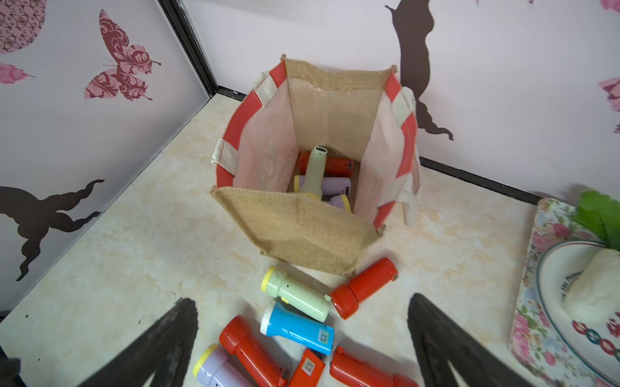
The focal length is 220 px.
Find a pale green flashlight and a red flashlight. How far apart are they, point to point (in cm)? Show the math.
Pale green flashlight: pixel (281, 286), depth ≈ 37.3 cm
Red flashlight: pixel (237, 339), depth ≈ 34.2 cm
Offset in the image plane ≈ 9.2 cm
Depth offset = 37.3 - 34.2 = 3.1 cm
Distance = sqrt(offset in the image plane^2 + depth offset^2) = sqrt(9.2^2 + 3.1^2) = 9.7 cm
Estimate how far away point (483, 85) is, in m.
0.382
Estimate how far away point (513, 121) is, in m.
0.401
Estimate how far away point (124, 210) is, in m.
0.520
